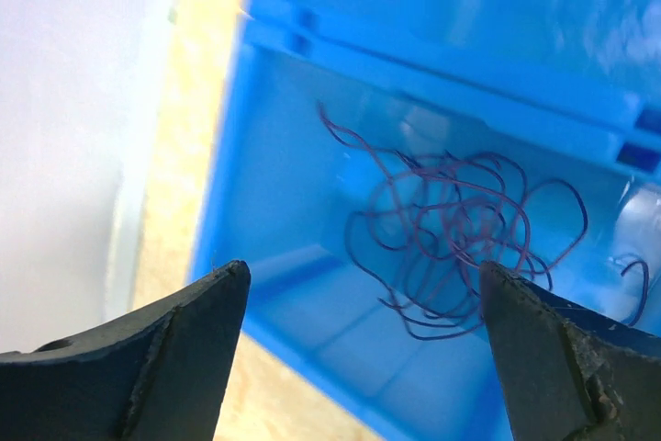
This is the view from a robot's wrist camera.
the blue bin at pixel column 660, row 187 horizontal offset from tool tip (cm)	right 9.0
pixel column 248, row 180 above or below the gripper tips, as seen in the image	above
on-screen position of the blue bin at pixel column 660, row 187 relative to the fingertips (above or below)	above
